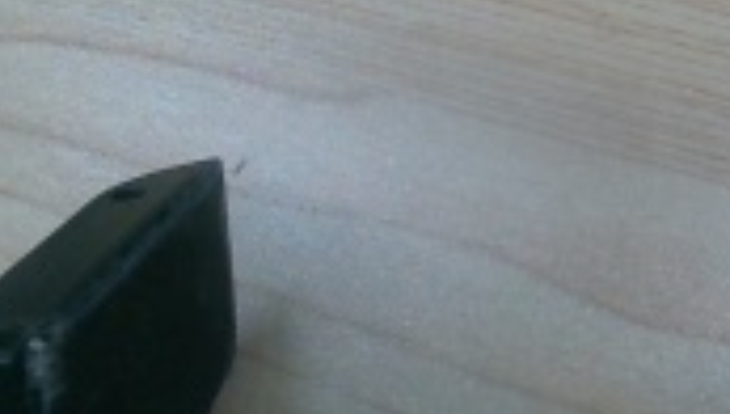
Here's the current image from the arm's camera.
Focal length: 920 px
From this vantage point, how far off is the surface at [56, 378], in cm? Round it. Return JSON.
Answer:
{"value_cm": 7}
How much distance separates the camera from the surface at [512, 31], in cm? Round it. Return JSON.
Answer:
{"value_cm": 12}
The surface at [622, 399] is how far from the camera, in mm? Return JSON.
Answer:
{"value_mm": 98}
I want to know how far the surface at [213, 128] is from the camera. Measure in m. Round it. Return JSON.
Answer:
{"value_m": 0.12}
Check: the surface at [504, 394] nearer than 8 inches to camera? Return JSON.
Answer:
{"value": true}
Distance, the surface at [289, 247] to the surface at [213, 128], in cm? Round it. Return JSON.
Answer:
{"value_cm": 2}
